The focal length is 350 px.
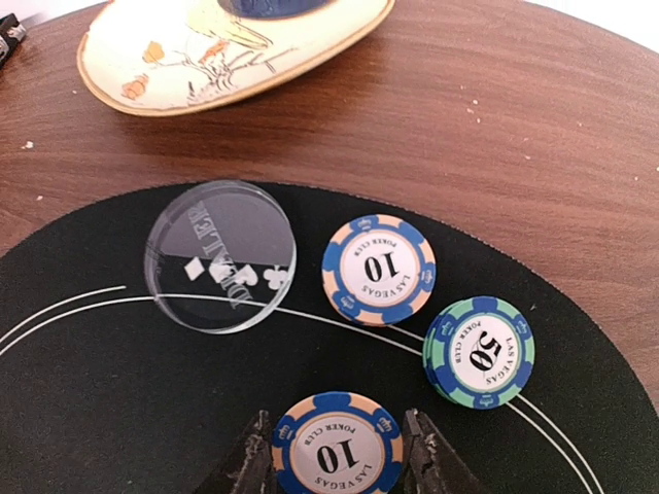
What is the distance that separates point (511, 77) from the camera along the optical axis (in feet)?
0.569

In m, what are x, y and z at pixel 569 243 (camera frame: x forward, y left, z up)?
(0.136, -0.109, 0.001)

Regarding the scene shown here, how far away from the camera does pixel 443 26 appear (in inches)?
7.48

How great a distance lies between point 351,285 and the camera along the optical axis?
11.8cm

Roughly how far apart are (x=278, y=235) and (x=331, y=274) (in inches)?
0.98

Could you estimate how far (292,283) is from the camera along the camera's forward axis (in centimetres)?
12.9

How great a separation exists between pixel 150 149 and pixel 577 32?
32.0 centimetres

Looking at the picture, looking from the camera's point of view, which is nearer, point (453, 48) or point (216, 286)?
point (216, 286)

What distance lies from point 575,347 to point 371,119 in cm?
13.8

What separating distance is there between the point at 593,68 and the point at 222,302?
0.281m

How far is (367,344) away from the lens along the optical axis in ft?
0.397

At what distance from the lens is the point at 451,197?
0.145 m

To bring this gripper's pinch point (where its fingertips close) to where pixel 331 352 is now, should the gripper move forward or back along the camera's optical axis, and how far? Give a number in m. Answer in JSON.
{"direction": "forward", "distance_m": 0.028}

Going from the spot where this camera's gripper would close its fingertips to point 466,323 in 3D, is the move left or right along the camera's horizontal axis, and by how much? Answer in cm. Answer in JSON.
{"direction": "right", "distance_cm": 4.4}

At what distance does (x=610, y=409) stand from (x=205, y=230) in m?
0.187

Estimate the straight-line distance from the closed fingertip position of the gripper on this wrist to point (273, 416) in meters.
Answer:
0.031

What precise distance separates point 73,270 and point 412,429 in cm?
15.5

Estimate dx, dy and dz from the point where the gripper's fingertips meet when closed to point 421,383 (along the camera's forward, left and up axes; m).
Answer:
(0.024, -0.029, 0.005)

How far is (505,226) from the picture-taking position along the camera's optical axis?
0.139 m

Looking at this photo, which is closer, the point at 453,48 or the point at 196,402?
the point at 196,402

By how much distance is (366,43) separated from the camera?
7.13 inches

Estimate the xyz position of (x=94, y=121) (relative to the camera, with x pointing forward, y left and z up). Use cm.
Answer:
(16.6, 14.4, 7.3)

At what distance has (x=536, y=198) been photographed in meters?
0.145

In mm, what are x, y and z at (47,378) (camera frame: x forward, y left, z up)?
(113, 130, -61)
